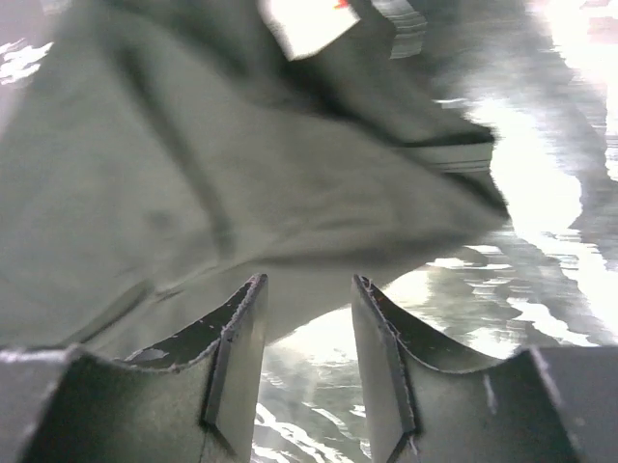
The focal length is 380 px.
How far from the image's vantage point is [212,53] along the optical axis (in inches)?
7.19

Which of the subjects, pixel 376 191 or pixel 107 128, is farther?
pixel 107 128

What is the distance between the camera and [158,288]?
278 mm

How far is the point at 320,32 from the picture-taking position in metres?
0.167

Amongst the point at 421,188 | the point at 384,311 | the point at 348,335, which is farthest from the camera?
the point at 348,335

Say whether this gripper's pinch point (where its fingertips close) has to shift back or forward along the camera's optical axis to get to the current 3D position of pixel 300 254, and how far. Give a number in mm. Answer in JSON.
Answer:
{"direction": "forward", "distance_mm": 81}

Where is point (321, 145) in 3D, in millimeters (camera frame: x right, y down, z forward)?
(4, -46, 192)

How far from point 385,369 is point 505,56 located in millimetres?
140

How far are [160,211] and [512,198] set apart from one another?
0.665 ft

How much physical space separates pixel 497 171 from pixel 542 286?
2.87 inches

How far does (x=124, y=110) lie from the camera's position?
0.211m

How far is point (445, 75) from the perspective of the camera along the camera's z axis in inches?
6.43

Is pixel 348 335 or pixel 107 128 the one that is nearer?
pixel 107 128

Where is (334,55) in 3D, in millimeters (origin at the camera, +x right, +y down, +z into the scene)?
(10, -81, 170)

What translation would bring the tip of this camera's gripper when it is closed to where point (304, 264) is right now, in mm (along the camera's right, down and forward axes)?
(-3, -1, 85)

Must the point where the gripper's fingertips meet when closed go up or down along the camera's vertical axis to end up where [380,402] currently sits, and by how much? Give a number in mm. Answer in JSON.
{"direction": "down", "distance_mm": 22}

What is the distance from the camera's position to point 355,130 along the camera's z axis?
184 millimetres

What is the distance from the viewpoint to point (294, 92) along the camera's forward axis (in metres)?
0.182

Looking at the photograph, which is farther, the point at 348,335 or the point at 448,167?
the point at 348,335

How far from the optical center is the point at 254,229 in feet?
0.753

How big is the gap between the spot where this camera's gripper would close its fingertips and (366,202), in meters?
0.072

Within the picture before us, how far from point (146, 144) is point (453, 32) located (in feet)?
0.558

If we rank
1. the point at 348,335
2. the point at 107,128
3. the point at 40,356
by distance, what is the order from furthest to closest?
1. the point at 348,335
2. the point at 107,128
3. the point at 40,356

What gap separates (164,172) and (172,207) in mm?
24

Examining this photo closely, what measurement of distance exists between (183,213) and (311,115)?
0.346ft

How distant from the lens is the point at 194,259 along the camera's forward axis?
25.4 cm

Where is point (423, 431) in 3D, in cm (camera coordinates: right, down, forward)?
(1.8, 3.2, 6.1)
